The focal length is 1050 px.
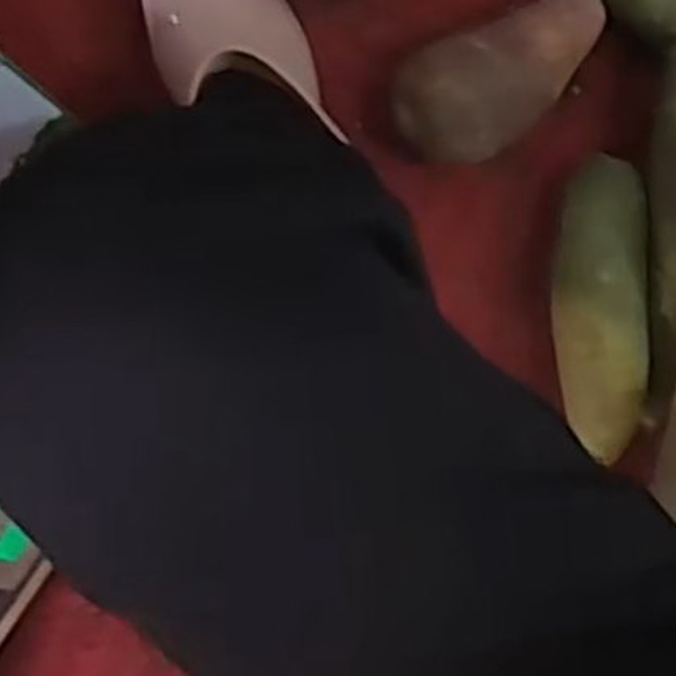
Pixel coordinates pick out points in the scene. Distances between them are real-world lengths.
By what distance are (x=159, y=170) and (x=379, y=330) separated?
72mm

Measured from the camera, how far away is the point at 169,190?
260mm

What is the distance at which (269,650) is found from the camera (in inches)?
11.97

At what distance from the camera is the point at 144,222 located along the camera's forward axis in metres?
0.258

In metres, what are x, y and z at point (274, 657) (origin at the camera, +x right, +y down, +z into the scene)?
(-0.016, 0.088, 0.305)

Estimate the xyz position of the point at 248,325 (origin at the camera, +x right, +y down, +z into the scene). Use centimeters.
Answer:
(-2.2, -0.3, 27.4)

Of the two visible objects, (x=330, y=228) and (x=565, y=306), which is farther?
(x=565, y=306)

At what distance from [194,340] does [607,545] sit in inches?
6.74

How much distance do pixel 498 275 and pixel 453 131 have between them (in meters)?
0.133

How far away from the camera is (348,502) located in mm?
300

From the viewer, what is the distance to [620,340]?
0.630 meters

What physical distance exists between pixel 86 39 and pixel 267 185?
0.487 metres

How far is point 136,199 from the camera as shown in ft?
0.840

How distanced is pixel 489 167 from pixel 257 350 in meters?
0.442

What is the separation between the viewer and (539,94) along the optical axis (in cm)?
63.3

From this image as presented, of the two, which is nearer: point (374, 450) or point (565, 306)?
point (374, 450)

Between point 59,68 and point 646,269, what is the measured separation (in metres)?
0.399

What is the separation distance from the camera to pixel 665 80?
643mm

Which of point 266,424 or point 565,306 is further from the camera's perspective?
point 565,306

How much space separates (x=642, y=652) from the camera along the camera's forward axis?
377 mm

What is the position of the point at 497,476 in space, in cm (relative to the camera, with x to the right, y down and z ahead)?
(4.9, 4.2, 32.5)
